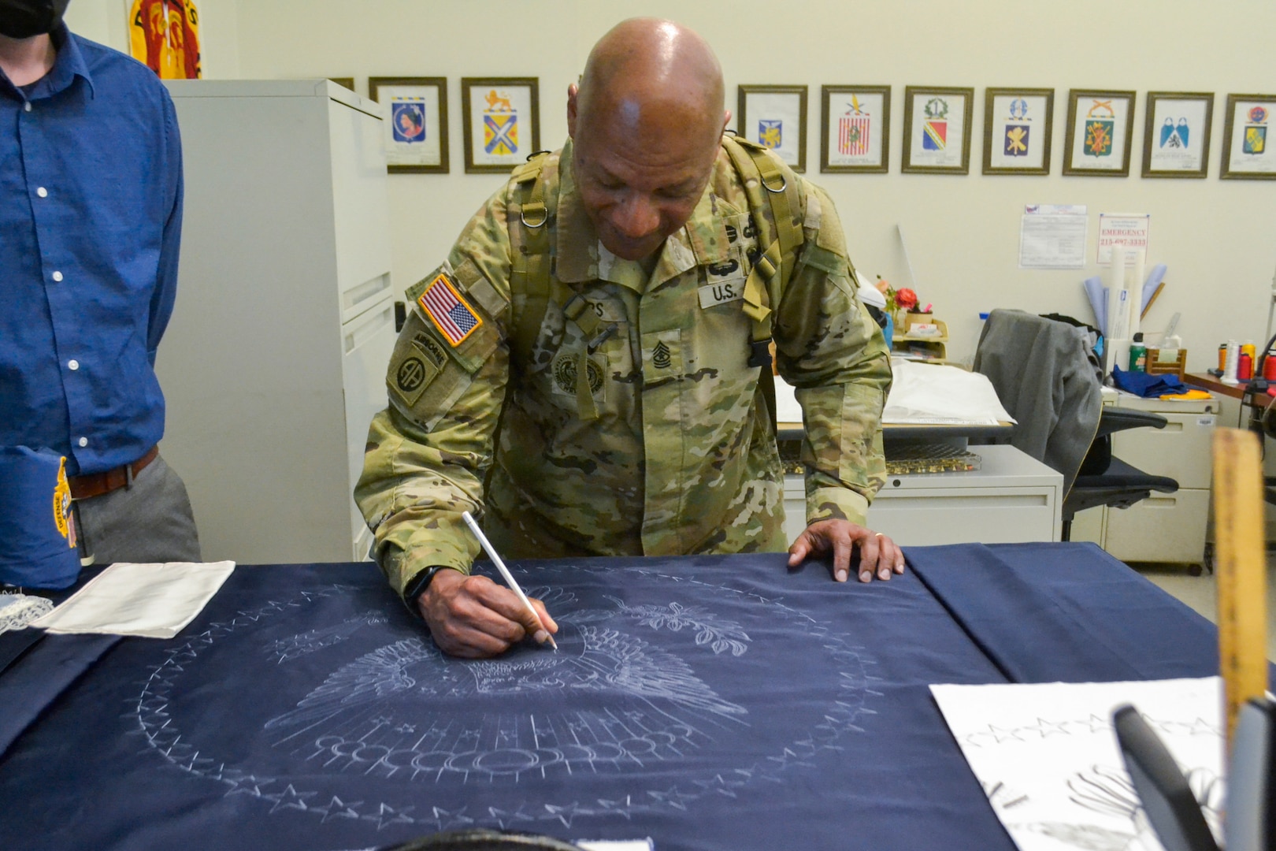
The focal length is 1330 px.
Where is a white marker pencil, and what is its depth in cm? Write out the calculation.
Position in the image: (504, 570)
Edge pixels: (463, 512), (557, 648)
Size in pixels = √((557 - 463)² + (648 - 512)²) = 165 px
True size ≈ 17.4 cm
Depth = focal length · true size / size in pixels = 1330 · 17.4 / 165 = 140.3 cm
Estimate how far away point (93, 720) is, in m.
1.219
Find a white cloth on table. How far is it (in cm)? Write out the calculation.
Position in the image: (139, 600)
Edge pixels: (32, 622), (234, 569)
Size in pixels = √((234 - 32)² + (622 - 569)²) = 209 px
True size ≈ 22.9 cm
Depth = focal length · true size / size in pixels = 1330 · 22.9 / 209 = 145.7 cm
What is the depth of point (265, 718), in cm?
122.0
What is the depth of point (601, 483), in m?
1.717
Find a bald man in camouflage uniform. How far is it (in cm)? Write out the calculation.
Position in the image: (621, 362)
Edge pixels: (436, 642), (763, 157)
Size in pixels = √((763 - 436)² + (642 - 157)²) = 585 px
True size ≈ 72.2 cm
Depth = focal length · true size / size in pixels = 1330 · 72.2 / 585 = 164.1 cm
